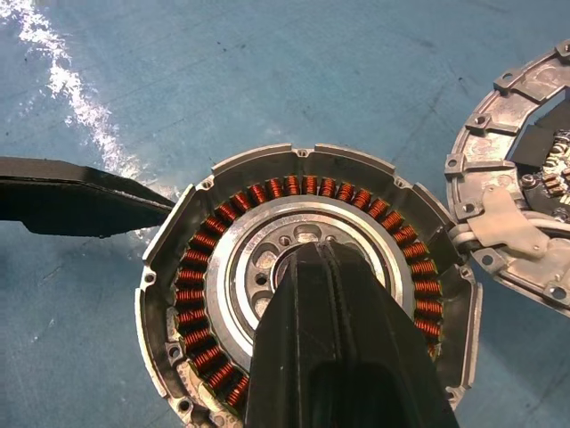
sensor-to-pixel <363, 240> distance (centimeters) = 12
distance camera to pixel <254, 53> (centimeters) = 21
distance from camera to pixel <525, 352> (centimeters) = 13
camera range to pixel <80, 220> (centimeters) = 13
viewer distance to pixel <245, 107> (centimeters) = 19
